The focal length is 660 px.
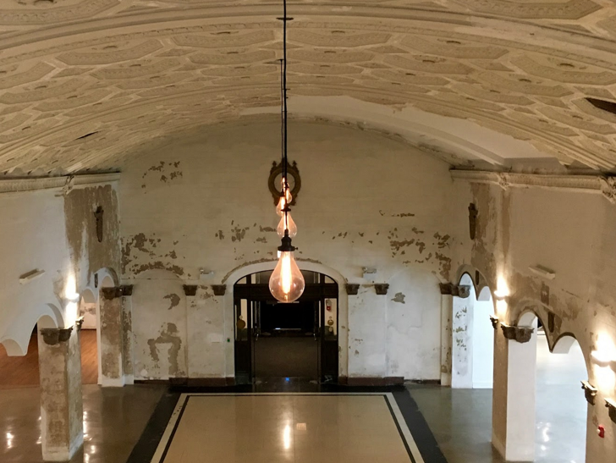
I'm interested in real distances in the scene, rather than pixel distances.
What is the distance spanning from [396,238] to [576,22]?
35.5ft

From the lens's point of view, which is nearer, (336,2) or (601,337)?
(336,2)

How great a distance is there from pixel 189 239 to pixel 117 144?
12.6 feet

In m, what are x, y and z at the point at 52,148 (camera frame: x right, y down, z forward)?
(-3.37, -1.10, 8.67)

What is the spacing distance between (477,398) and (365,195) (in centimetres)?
486

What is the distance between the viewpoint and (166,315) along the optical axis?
575 inches

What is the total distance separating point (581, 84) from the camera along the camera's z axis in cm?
504

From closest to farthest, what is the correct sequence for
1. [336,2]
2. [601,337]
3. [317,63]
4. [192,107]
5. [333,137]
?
[336,2] → [317,63] → [601,337] → [192,107] → [333,137]

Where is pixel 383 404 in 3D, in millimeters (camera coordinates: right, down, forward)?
(1537, 3513, 13493)

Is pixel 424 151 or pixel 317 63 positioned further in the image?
pixel 424 151

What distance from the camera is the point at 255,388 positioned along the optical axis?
1441 centimetres

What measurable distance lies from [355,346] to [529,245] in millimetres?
5480

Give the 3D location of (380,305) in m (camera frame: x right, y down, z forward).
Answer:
(1.58, 1.63, 14.57)

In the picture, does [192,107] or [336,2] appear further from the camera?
[192,107]

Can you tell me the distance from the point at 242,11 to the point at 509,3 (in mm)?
1611

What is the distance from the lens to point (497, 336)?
37.5 ft

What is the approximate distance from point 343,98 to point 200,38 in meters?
4.47

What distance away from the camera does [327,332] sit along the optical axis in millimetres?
15457

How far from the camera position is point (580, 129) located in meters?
6.53

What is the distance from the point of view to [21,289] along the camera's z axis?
30.3 feet

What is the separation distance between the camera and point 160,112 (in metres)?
8.91

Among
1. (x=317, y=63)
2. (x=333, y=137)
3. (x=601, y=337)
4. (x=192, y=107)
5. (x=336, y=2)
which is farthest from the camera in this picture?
(x=333, y=137)

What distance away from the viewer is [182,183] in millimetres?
14281
